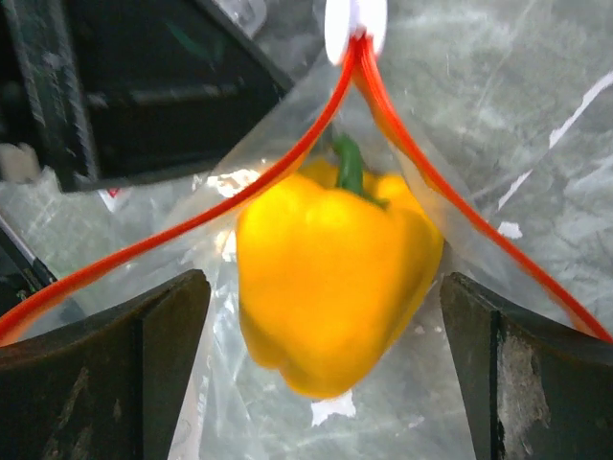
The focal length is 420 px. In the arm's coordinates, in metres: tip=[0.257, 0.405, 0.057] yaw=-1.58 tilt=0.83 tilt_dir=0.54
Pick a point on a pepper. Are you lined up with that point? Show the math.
Pepper: pixel (339, 239)
Spot straight below the gripper: (323, 280)
Gap right in the image ≈ 0.014 m
Gap up in the image ≈ 0.019 m
Image right, in the arm's axes = (cos(yaw), sin(yaw)) = (cos(-1.58), sin(-1.58)) = (-0.009, -1.000)
Image up, in the arm's axes = (-sin(yaw), cos(yaw)) = (1.000, -0.009)
Move = gap right × image right + gap up × image up = 0.014 × (-0.009, -1.000) + 0.019 × (1.000, -0.009) = (0.019, -0.014) m
Goal = tip + move = (0.257, 0.405) + (0.019, -0.014) = (0.276, 0.391) m
Distance to move = √(0.019² + (-0.014)²) = 0.024 m
Lined up (within 0.02 m)? 0.024 ≥ 0.02, so no
